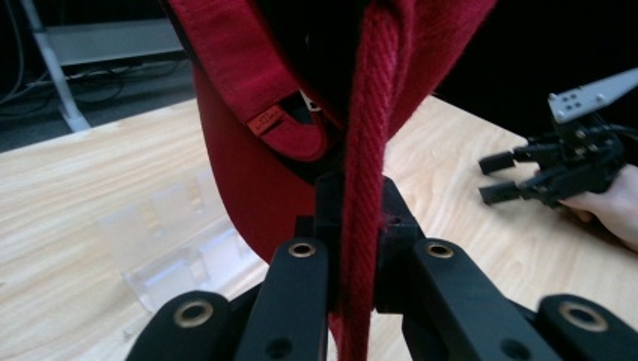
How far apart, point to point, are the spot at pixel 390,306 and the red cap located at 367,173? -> Estimated: 3.9 cm.
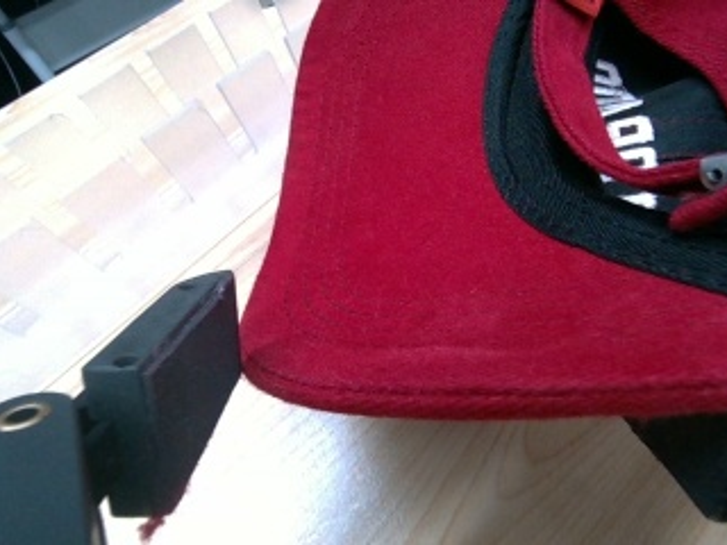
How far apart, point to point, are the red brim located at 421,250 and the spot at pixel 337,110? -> Estimated: 8.0 cm.
